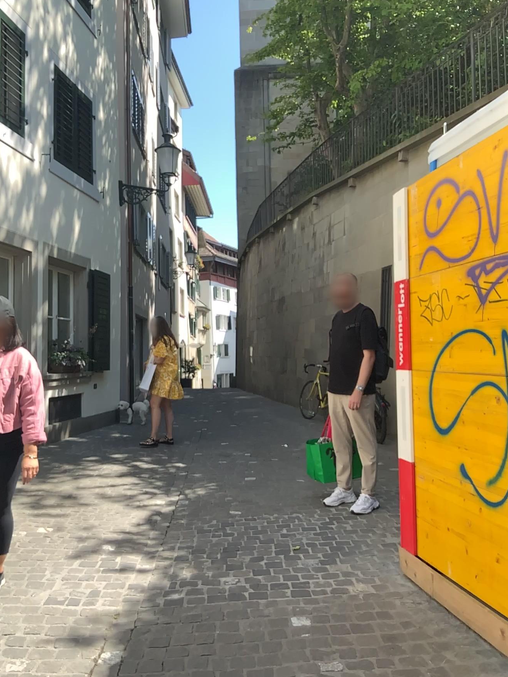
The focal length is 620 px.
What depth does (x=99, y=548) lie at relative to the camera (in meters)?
4.06

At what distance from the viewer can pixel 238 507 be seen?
4961 millimetres

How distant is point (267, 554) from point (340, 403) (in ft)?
4.96

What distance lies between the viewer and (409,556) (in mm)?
3389

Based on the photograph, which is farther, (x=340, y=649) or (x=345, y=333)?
(x=345, y=333)

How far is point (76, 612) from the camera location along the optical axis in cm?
311

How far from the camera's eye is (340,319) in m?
4.93

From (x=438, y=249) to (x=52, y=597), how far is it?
268 cm

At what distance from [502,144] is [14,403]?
263 centimetres

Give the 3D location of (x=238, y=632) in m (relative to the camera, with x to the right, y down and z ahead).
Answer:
(-0.07, 1.34, 2.84)

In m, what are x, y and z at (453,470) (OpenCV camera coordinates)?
(0.95, 0.62, 2.95)

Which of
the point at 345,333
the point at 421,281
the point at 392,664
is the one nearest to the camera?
the point at 392,664

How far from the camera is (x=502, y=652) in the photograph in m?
2.51

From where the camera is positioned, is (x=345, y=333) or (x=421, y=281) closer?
(x=421, y=281)

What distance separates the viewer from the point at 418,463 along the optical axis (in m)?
3.35

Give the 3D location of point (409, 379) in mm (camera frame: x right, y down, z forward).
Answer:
(851, 226, 3387)

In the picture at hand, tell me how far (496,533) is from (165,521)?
268 cm

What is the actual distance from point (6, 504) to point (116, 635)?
97 cm

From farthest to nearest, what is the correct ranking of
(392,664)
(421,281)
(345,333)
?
1. (345,333)
2. (421,281)
3. (392,664)

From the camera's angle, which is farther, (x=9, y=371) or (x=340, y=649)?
(x=9, y=371)

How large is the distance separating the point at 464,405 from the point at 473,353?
0.26 meters

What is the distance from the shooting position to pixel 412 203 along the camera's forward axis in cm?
333

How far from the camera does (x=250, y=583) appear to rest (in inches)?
134
